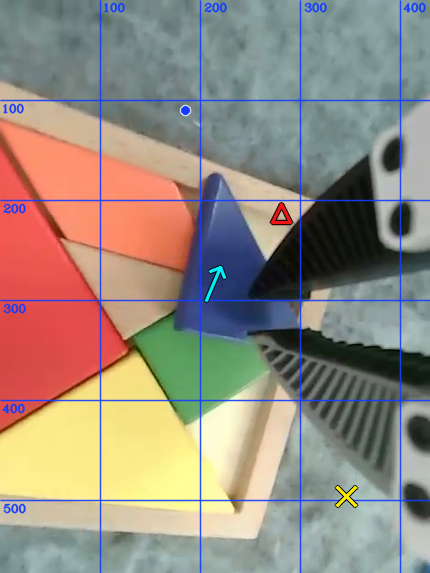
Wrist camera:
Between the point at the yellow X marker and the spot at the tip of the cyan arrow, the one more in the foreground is the spot at the tip of the cyan arrow.
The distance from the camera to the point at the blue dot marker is 5 in.
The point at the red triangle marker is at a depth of 5 in.
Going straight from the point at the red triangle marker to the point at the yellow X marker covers 4 in.
